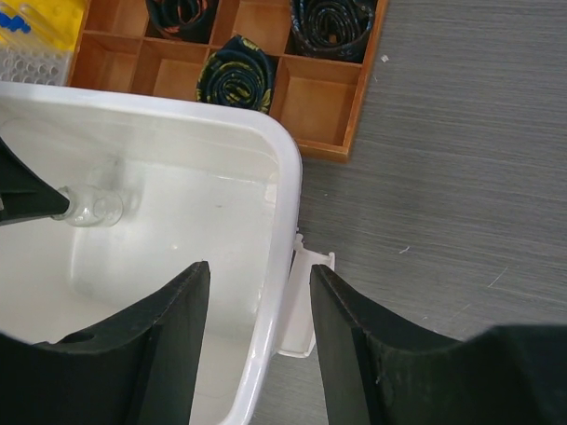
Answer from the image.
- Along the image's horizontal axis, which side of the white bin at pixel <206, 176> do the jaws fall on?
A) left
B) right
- B)
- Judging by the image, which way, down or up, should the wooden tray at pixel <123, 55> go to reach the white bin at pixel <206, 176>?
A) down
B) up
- A)
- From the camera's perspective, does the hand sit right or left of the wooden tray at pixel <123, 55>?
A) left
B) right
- B)
